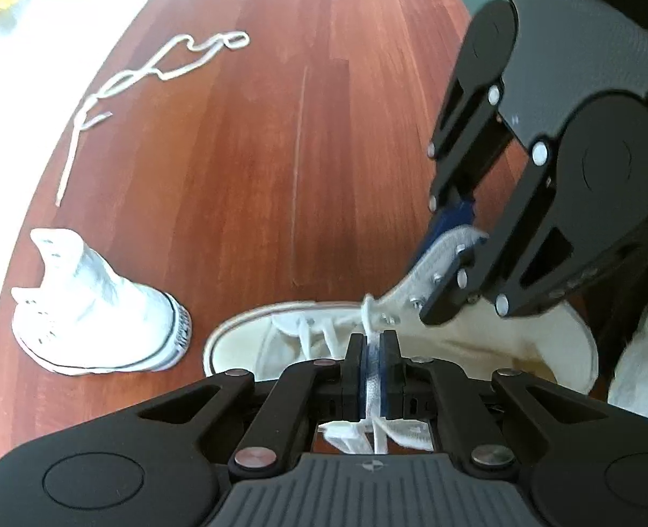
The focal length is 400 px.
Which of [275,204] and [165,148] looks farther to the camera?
[165,148]

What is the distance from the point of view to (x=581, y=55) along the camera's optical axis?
91 mm

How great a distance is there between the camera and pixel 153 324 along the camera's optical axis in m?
0.289

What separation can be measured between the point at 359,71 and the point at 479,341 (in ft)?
1.169

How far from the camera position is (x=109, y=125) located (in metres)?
0.541

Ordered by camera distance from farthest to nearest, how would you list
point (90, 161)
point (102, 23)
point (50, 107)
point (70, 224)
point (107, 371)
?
1. point (102, 23)
2. point (50, 107)
3. point (90, 161)
4. point (70, 224)
5. point (107, 371)

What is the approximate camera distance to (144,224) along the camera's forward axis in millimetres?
413

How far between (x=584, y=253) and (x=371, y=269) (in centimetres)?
22.3

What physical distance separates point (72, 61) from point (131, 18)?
0.256 m

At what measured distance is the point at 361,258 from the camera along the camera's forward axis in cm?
32.3

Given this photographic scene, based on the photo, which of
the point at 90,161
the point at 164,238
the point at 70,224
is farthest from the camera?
the point at 90,161

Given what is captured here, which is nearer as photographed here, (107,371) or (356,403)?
(356,403)

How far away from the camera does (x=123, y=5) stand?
2.390 ft

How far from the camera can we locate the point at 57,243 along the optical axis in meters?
0.258

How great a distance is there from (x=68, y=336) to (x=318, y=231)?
243 millimetres

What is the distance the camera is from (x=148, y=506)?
0.046 metres

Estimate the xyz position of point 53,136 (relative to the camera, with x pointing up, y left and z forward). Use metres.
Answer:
(0.217, 0.502, 0.581)

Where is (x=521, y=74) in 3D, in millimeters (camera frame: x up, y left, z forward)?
(68, -69, 120)

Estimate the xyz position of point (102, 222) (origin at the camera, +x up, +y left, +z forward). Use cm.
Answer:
(4.6, 27.3, 43.7)

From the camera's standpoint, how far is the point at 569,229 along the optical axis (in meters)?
0.102

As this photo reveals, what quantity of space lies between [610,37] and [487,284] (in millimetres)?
100

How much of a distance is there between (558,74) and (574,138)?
0.024m

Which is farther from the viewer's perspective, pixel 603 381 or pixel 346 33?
pixel 346 33
